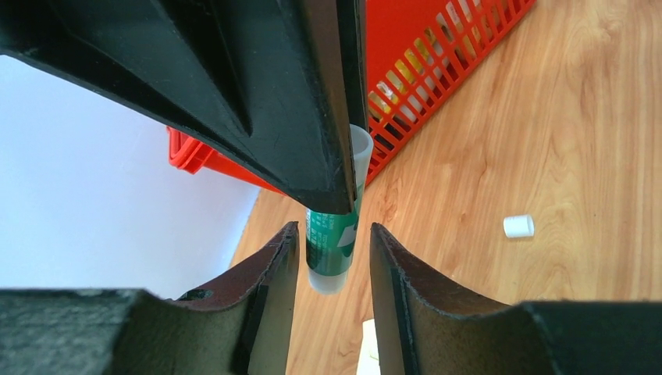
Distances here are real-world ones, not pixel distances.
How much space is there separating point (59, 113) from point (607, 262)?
0.696 m

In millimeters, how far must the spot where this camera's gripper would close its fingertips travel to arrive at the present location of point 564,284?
235

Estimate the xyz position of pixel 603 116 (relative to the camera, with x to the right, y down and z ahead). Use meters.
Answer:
(0.247, -0.070, 0.310)

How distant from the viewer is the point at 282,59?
0.211 ft

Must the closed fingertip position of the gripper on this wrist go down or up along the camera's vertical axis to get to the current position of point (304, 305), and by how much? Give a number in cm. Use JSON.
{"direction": "down", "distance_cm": 14.2}

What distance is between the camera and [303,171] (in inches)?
3.58

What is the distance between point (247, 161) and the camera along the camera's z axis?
93 mm

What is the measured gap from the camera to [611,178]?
0.285 metres

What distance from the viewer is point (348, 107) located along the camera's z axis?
0.097 m

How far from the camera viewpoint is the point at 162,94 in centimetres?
7.9

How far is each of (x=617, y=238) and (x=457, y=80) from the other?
0.825 ft

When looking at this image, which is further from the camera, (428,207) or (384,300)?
(428,207)

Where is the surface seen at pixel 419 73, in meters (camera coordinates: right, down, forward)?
(0.097, -0.138, 0.398)

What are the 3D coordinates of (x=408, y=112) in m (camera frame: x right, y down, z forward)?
(0.091, -0.100, 0.428)

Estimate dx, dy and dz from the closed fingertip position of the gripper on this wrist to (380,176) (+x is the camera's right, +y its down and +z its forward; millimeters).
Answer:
(62, -38, 327)

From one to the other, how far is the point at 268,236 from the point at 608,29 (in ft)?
1.765

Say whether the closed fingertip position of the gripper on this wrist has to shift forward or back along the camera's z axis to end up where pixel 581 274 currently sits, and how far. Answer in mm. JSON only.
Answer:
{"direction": "forward", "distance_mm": 122}

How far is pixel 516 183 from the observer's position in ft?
1.113

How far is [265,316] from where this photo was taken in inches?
3.01

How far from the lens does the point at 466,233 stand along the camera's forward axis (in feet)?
1.160

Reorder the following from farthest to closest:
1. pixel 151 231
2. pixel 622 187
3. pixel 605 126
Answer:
pixel 151 231 → pixel 605 126 → pixel 622 187

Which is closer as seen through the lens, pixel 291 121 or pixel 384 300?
pixel 291 121

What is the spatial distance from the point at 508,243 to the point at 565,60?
21.1cm

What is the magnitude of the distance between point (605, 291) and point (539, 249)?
0.183 feet

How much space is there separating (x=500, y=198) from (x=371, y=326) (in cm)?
19.5

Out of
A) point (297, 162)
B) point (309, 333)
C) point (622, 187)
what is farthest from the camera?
point (309, 333)

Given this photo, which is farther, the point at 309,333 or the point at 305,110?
the point at 309,333
